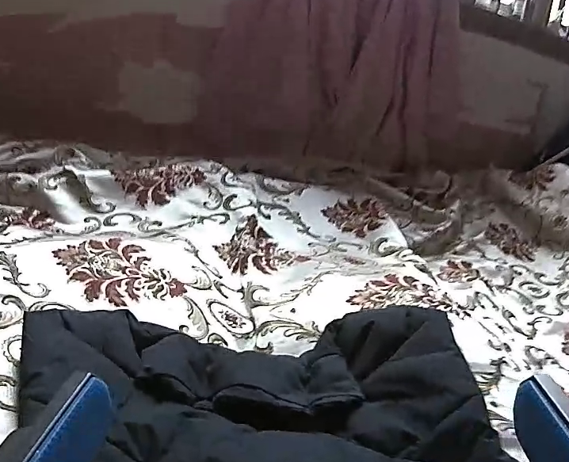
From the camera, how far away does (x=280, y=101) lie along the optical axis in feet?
3.885

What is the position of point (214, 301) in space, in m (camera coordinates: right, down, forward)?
(-0.101, 0.101, 0.694)

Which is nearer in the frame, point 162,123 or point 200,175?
point 200,175

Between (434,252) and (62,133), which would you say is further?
(62,133)

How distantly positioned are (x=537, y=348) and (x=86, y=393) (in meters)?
0.826

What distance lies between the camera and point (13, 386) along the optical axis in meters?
0.424

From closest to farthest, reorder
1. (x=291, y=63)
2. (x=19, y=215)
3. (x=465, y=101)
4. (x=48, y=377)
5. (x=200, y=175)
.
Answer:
(x=48, y=377) → (x=19, y=215) → (x=200, y=175) → (x=291, y=63) → (x=465, y=101)

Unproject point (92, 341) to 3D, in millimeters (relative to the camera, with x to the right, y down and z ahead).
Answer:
(-199, 112, 470)

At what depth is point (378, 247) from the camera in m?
0.897

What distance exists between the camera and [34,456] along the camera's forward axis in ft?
0.253

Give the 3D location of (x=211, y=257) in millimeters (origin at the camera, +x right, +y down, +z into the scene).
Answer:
(-122, 45, 808)

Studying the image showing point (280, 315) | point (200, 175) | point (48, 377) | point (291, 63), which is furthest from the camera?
point (291, 63)

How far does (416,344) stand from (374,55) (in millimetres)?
852

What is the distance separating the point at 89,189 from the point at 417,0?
35.46 inches

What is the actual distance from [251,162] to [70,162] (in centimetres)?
42.5

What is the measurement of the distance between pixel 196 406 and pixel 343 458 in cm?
15.0

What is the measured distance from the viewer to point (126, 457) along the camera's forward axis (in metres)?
0.360

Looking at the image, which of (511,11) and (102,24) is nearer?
(102,24)

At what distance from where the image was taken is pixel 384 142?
4.143 feet

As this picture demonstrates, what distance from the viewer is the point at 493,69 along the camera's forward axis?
1.273 m

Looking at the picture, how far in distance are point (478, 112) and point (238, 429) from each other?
120.9 cm

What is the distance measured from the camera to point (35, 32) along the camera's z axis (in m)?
1.060

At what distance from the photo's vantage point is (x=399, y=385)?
0.489m
